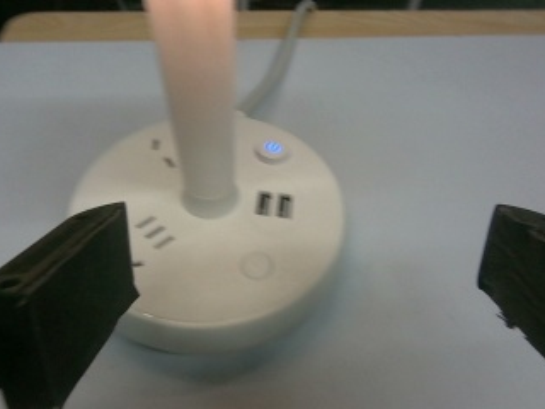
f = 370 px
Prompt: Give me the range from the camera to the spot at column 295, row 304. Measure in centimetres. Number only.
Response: 13.1

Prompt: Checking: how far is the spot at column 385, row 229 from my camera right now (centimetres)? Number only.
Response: 18.8

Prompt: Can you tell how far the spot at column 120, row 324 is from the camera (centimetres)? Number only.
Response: 12.6

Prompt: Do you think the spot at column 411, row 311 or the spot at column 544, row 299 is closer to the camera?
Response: spot at column 544, row 299

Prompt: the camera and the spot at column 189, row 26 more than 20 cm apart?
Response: no

